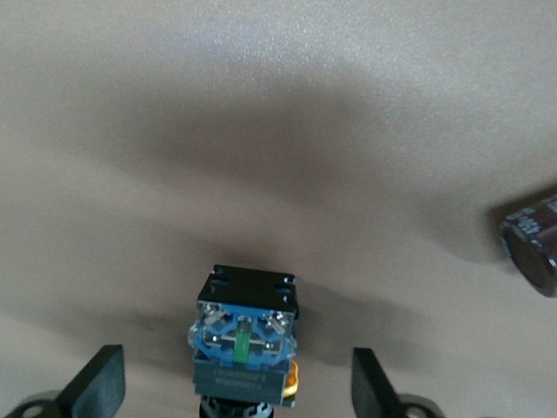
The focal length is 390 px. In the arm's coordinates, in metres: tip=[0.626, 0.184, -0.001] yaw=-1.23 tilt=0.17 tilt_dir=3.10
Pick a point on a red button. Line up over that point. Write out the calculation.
Red button: at (238, 415)
Where the gripper would land: (241, 356)
Gap right in the image ≈ 0.001 m
Gap up in the image ≈ -0.007 m
Image right, in the arm's axes = (cos(yaw), sin(yaw)) = (cos(-1.23), sin(-1.23)) = (0.334, -0.942)
Image up, in the arm's axes = (-sin(yaw), cos(yaw)) = (0.942, 0.334)
Move = gap right · image right + gap up · image up = 0.001 · (0.334, -0.942) + (-0.007) · (0.942, 0.334) = (-0.006, -0.003) m
Target = tip + move = (0.626, 0.184) + (-0.006, -0.003) = (0.620, 0.181) m
Length of the move = √((-0.006)² + (-0.003)²) = 0.007 m
Lined up to begin with (within 0.02 m)? 0.007 < 0.02, so yes
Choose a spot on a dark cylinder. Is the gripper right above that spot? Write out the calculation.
Dark cylinder: at (552, 239)
Where the gripper would land: (241, 356)
Gap right in the image ≈ 0.101 m
Gap up in the image ≈ 0.061 m
Image right, in the arm's axes = (cos(yaw), sin(yaw)) = (cos(-1.23), sin(-1.23)) = (0.334, -0.942)
Image up, in the arm's axes = (-sin(yaw), cos(yaw)) = (0.942, 0.334)
Move = gap right · image right + gap up · image up = 0.101 · (0.334, -0.942) + 0.061 · (0.942, 0.334) = (0.091, -0.075) m
Target = tip + move = (0.626, 0.184) + (0.091, -0.075) = (0.717, 0.109) m
Length of the move = √(0.091² + (-0.075)²) = 0.118 m
Lined up (within 0.02 m)? 0.118 ≥ 0.02, so no
